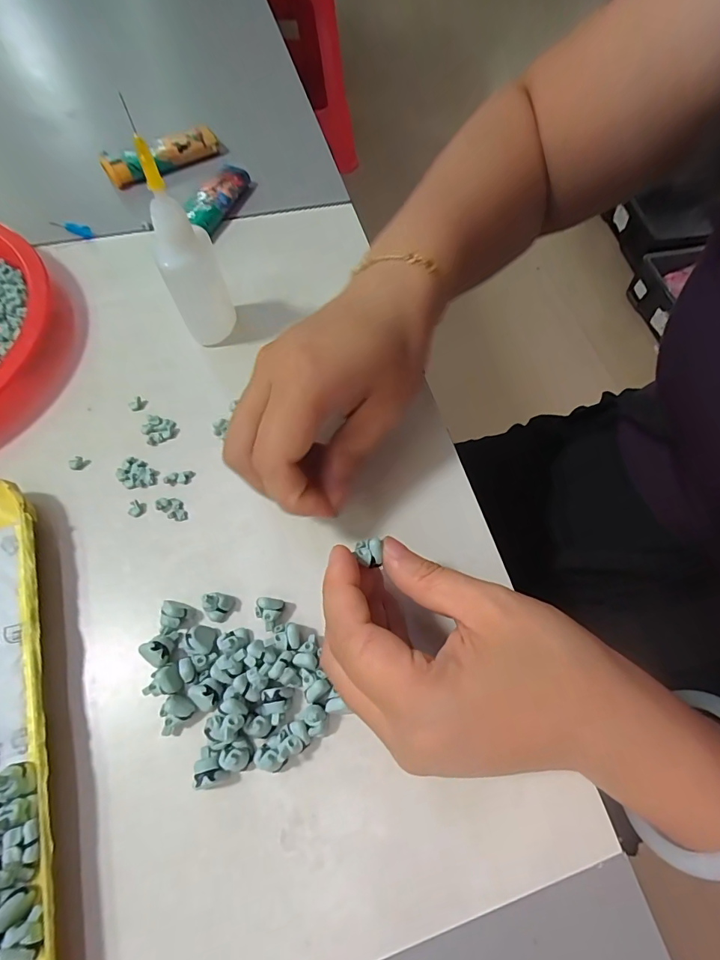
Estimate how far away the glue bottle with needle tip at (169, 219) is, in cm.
20.8
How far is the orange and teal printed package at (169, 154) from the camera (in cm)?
29.7
